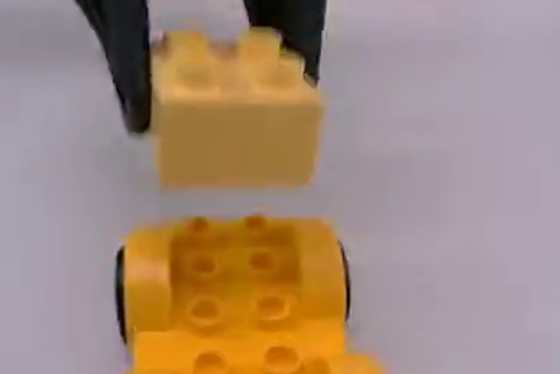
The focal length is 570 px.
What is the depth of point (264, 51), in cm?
12.3
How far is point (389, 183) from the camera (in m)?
0.23
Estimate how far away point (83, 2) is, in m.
0.15
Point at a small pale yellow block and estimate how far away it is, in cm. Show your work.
Location: (238, 113)
Opposite edges: (153, 110), (321, 106)
Size in pixels = √((321 - 153)² + (110 - 106)²) = 168 px
True size ≈ 3.2 cm
Depth = focal length × true size / size in pixels = 570 × 3.2 / 168 = 10.9 cm
